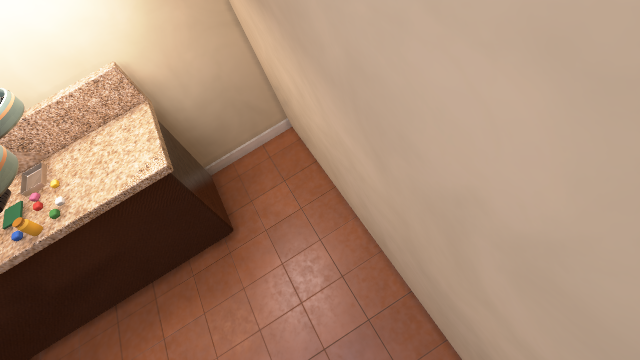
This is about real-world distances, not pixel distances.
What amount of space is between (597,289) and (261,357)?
192.0 centimetres

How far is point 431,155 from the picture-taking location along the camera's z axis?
65.4cm

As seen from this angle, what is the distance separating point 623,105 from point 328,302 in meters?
1.957

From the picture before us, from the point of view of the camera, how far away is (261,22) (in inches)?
58.47

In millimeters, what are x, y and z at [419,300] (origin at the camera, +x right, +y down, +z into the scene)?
(559, 677, 1898)

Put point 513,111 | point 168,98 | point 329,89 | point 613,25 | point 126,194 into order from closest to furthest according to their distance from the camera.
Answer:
point 613,25 < point 513,111 < point 329,89 < point 126,194 < point 168,98

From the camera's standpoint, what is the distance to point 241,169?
111.34 inches

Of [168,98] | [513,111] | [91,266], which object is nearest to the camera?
[513,111]

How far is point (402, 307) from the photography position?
1.919 m

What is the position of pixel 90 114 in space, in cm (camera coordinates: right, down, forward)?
(-135.7, -38.7, 199.7)

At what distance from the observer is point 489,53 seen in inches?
14.47

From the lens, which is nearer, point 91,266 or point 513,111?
point 513,111

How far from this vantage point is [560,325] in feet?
1.867

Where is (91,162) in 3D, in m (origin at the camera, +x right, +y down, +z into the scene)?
(-1.293, -0.099, 1.911)

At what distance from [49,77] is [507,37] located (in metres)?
2.331

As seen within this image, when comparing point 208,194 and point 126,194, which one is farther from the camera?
point 208,194

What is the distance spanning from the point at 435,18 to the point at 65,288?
2.524 metres

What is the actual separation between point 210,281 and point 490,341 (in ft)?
6.034

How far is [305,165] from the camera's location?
266.8 cm

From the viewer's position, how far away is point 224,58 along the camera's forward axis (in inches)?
89.61

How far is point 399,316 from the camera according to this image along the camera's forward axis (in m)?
1.898

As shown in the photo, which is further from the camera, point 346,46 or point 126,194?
point 126,194

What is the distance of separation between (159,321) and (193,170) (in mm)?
1042
